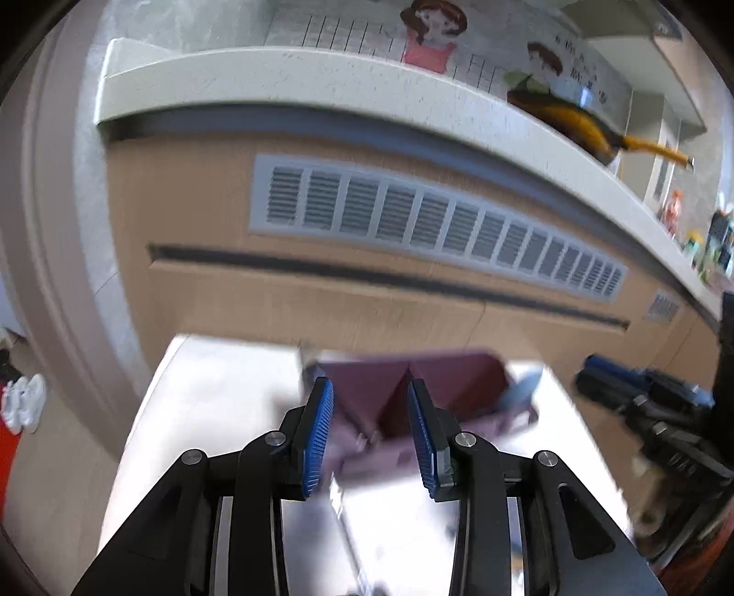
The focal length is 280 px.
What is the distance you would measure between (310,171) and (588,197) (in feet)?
1.052

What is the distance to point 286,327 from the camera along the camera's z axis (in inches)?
13.35

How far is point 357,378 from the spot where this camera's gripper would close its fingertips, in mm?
91

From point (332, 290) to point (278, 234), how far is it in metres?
0.089

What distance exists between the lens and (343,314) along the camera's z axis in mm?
338

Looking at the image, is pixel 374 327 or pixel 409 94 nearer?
pixel 409 94

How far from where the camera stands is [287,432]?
82 millimetres

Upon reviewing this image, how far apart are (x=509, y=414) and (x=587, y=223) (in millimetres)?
294

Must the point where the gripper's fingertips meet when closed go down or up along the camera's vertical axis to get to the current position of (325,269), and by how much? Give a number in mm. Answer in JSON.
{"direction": "up", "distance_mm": 79}

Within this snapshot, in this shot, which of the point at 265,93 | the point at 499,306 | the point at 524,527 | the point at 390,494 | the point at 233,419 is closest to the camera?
the point at 524,527

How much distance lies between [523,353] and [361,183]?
14.68 inches

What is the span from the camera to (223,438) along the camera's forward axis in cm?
22.3

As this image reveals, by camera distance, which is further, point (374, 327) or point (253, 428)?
point (374, 327)

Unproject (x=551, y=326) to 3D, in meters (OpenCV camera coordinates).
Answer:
(0.301, 0.027, 0.394)

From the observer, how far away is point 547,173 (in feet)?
0.748

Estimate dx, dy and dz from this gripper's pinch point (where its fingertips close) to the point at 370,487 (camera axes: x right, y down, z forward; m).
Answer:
(0.002, 0.128, 0.092)

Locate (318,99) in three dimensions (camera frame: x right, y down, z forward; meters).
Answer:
(-0.041, -0.172, 0.181)

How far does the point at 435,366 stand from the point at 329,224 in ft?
0.558

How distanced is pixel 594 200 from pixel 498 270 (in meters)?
0.165

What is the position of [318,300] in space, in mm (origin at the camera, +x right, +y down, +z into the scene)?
(-58, -12, 323)

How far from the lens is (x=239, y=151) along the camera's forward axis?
0.217 meters

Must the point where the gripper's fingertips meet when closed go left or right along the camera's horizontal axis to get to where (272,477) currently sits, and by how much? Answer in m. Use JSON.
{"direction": "left", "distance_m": 0.025}

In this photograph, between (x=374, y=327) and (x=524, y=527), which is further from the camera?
(x=374, y=327)

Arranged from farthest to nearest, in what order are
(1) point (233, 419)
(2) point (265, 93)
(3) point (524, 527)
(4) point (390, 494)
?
(1) point (233, 419) → (4) point (390, 494) → (2) point (265, 93) → (3) point (524, 527)

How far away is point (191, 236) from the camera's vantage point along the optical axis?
0.844ft

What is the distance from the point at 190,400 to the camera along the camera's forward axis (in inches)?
9.46

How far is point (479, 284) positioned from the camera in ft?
1.085
